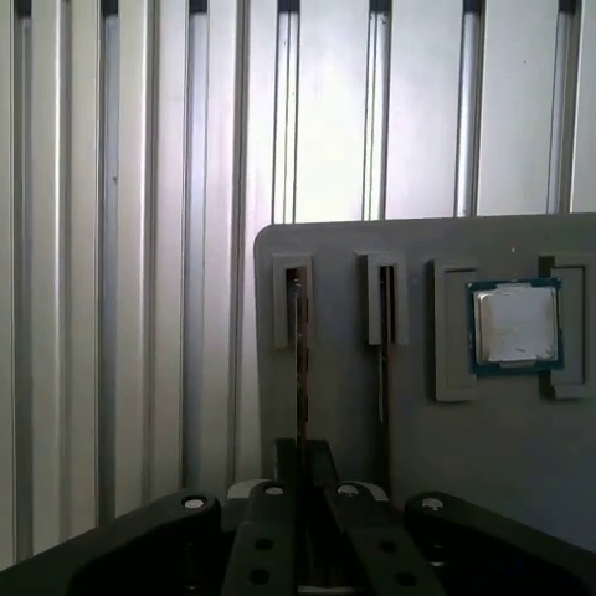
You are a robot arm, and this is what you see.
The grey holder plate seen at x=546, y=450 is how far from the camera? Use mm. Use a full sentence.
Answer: From the viewpoint of this photo, the grey holder plate seen at x=546, y=450 is 204 millimetres away.
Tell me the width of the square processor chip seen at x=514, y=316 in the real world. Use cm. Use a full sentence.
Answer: The breadth of the square processor chip seen at x=514, y=316 is about 3.4 centimetres.
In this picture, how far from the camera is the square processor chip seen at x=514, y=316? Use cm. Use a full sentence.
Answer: In camera coordinates, the square processor chip seen at x=514, y=316 has a depth of 19.1 centimetres.
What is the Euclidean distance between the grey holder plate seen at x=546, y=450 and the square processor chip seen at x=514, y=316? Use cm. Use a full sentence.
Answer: The actual distance between the grey holder plate seen at x=546, y=450 and the square processor chip seen at x=514, y=316 is close to 6.2 centimetres.
